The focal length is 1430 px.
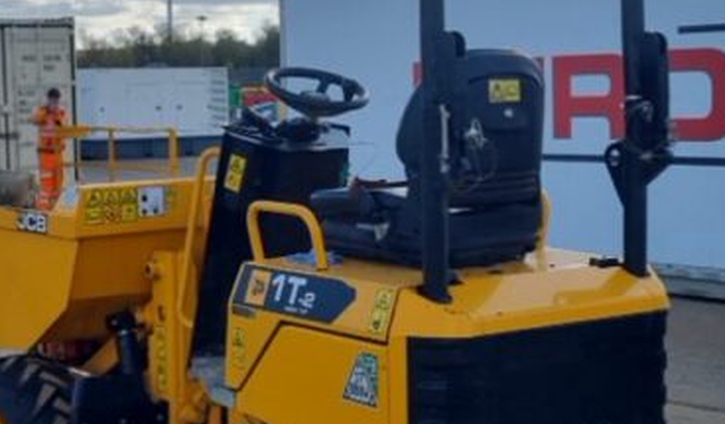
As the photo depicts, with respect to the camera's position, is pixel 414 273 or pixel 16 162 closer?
pixel 414 273

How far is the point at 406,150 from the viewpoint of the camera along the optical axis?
12.8 feet

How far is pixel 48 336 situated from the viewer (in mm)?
5340

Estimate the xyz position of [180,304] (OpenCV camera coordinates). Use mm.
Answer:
(-632, 321, 4951)

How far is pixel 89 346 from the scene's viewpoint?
18.6 ft

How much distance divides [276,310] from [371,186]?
1.93 feet

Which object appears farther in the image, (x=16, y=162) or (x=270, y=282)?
(x=16, y=162)

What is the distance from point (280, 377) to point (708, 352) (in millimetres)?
6558

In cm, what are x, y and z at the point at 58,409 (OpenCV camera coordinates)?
(-115, 75, 538)

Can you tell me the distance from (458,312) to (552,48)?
9.75m

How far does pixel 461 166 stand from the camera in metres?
3.73

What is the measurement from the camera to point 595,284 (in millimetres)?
4215

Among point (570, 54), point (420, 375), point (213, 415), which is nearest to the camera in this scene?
point (420, 375)

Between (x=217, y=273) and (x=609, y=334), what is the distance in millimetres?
1426

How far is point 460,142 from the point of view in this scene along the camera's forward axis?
372cm

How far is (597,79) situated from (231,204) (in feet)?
28.5

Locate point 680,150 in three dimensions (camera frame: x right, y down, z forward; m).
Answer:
(2.71, -0.52, 12.34)

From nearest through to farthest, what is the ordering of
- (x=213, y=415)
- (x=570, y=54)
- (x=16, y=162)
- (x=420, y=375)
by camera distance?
(x=420, y=375) < (x=213, y=415) < (x=570, y=54) < (x=16, y=162)

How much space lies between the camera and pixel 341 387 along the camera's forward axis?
394 centimetres

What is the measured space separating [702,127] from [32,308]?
8143 millimetres

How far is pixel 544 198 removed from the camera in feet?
14.4

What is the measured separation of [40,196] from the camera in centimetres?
589

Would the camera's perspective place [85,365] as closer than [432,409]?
No
